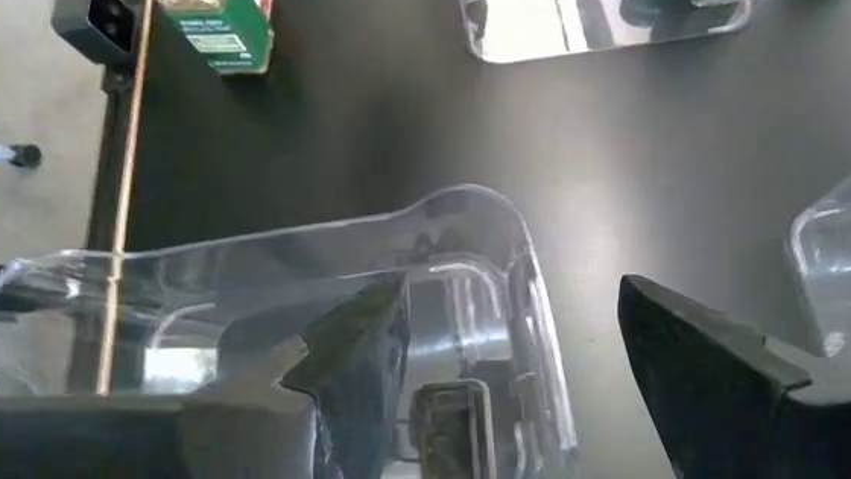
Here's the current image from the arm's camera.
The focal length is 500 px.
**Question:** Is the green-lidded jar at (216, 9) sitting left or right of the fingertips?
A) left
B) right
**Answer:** A) left

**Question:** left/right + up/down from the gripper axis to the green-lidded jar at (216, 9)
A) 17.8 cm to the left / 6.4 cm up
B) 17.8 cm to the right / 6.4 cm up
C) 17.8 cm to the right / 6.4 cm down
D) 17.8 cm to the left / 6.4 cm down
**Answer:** A) 17.8 cm to the left / 6.4 cm up

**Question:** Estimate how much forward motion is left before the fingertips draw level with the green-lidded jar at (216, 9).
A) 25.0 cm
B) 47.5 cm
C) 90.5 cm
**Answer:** A) 25.0 cm

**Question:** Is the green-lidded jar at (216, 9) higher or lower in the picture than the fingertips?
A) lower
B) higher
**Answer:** B) higher

